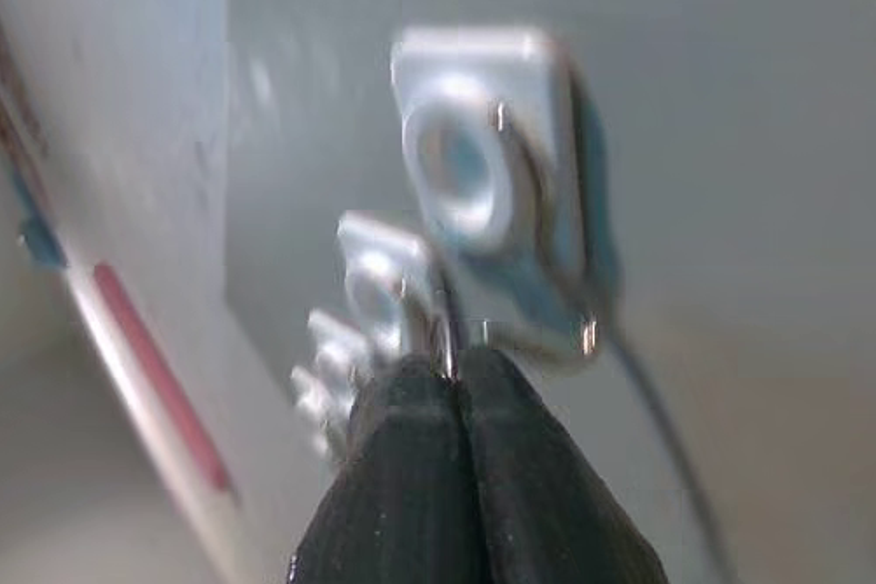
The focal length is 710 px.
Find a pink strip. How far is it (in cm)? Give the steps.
Pixel: (175, 401)
Opposite edges: (97, 266), (225, 489)
Size in pixels = √((225 − 97)² + (489 − 266)²) = 257 px
Actual size ≈ 28.5 cm
Distance from the camera = focal length × actual size / size in pixels = 710 × 28.5 / 257 = 78.7 cm
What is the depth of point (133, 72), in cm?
34.9
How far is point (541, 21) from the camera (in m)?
0.114
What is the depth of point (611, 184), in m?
0.116
